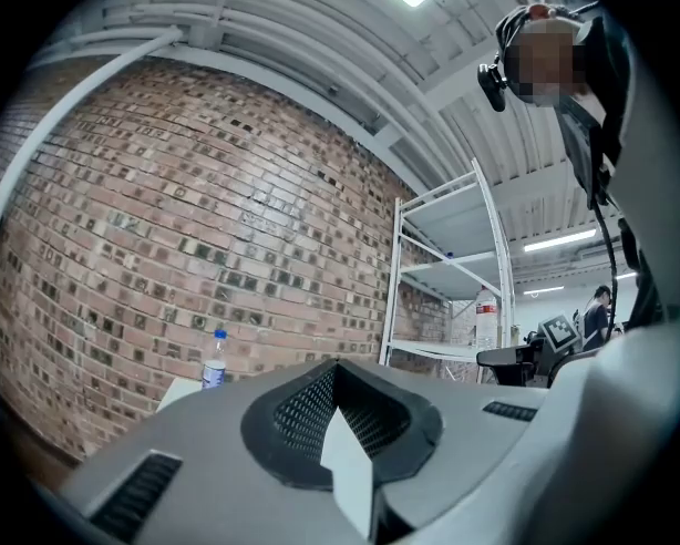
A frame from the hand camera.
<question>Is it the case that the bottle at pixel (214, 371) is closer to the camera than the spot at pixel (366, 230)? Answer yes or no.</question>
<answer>Yes</answer>
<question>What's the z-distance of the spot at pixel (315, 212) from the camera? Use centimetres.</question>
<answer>79.2 centimetres</answer>
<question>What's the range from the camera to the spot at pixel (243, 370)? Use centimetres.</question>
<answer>51.9 centimetres</answer>
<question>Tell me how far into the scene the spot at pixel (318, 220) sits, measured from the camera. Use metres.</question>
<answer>0.798 metres</answer>
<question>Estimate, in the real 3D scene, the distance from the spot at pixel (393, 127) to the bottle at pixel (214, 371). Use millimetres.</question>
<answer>1825 millimetres</answer>
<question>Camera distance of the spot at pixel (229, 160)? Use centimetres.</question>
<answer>57.7 centimetres</answer>
